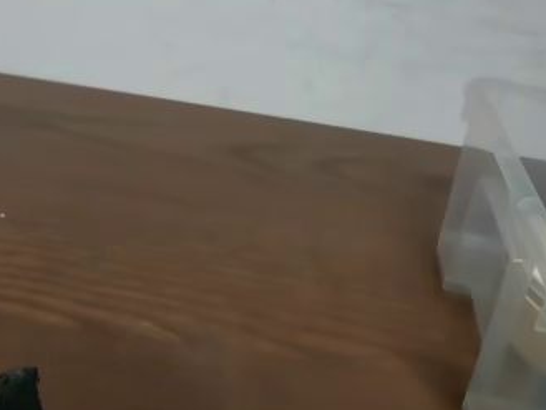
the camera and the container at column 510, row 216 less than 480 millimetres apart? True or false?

true

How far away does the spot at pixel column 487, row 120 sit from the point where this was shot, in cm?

32.6 centimetres

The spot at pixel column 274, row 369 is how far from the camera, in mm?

309 millimetres

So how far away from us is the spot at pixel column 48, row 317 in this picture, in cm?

32.2 centimetres

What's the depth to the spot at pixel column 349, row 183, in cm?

51.3 centimetres

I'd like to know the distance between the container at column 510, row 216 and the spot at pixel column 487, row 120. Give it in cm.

9.6 centimetres

